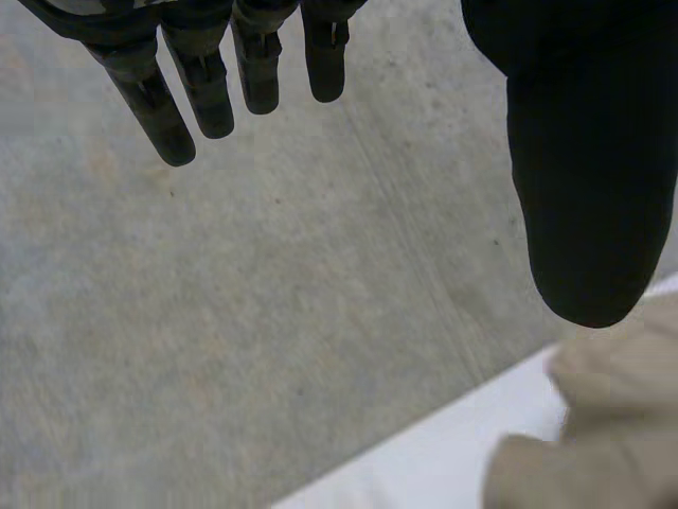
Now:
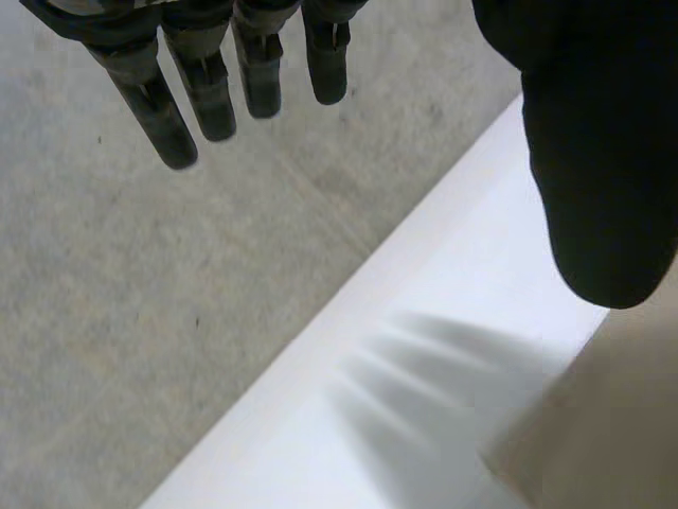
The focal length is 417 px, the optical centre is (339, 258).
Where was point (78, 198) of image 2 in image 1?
[242, 245]
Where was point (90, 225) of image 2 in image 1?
[243, 271]
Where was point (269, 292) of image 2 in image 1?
[375, 386]
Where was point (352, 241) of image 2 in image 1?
[468, 362]
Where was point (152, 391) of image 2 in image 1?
[237, 443]
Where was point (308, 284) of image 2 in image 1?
[414, 392]
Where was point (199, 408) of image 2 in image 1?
[272, 477]
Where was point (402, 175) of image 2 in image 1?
[537, 313]
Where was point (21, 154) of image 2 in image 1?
[213, 194]
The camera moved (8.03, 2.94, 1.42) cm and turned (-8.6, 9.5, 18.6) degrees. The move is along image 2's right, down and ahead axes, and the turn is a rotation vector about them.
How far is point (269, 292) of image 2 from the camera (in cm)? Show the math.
Match in image 1: (375, 386)
Lens distortion: small
Corrected for the turn = (375, 386) rotated by (8.6, -9.5, -18.6) degrees = (334, 314)
Disparity in x = 334 − 269 = 65 px
Pixels from centre = 334 − 339 = -5 px
Depth = (focal length × move right − pixels from centre × move ahead) ÷ disparity = (417 × 8.03 − (-5) × 1.42) ÷ 65 = (3348.51 − (-7.1)) ÷ 65 = 3355.61 ÷ 65 = 51.6 cm
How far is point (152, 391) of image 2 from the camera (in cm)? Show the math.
Match in image 1: (237, 443)
Lens distortion: small
Corrected for the turn = (237, 443) rotated by (8.6, -9.5, -18.6) degrees = (225, 412)
Disparity in x = 225 − 152 = 73 px
Pixels from centre = 225 − 339 = -114 px
Depth = (focal length × move right − pixels from centre × move ahead) ÷ disparity = (417 × 8.03 − (-114) × 1.42) ÷ 73 = (3348.51 − (-161.88)) ÷ 73 = 3510.39 ÷ 73 = 48.1 cm
